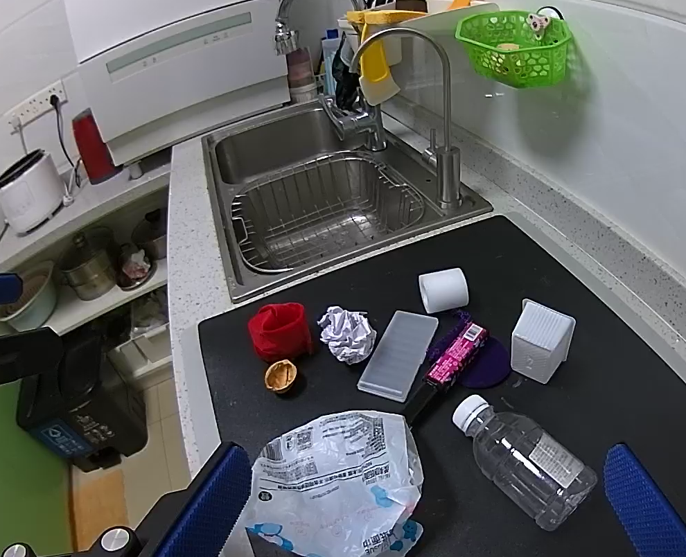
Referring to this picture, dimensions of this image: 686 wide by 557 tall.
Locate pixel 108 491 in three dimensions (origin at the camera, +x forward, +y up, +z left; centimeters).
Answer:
(123.4, -71.4, 89.8)

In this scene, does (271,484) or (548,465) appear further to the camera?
(271,484)

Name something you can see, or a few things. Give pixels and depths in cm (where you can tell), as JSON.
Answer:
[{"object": "red cloth", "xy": [280, 331], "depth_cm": 41.5}, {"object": "clear bottle", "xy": [526, 463]}, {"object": "sink", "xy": [314, 206], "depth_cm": 88.1}, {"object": "walnut shell", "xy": [285, 377], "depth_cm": 42.5}, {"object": "crumpled plastic bag", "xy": [342, 490], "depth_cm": 28.9}, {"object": "white roll", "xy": [444, 289], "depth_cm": 44.0}]

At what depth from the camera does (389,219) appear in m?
0.77

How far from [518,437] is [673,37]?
0.41 m

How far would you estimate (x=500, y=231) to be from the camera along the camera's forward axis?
1.839 ft

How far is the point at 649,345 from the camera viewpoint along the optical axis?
37.0 centimetres

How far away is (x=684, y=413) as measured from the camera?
299mm

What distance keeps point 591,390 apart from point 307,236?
64.9 cm

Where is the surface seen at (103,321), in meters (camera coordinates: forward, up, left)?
(1.443, -0.130, 0.930)

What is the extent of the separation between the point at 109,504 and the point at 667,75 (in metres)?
1.77

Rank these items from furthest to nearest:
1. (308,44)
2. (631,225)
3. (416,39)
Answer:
(308,44), (416,39), (631,225)

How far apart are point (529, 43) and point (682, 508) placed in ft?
1.86

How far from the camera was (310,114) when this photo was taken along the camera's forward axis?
114.0cm

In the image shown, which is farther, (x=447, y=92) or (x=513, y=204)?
(x=513, y=204)

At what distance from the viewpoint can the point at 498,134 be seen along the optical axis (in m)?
0.62

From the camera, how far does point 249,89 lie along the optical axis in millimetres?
1097

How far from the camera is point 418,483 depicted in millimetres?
264
